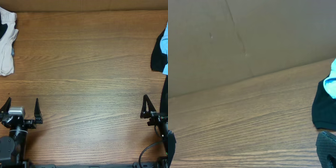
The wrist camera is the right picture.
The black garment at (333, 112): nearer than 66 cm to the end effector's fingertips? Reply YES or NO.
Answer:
YES.
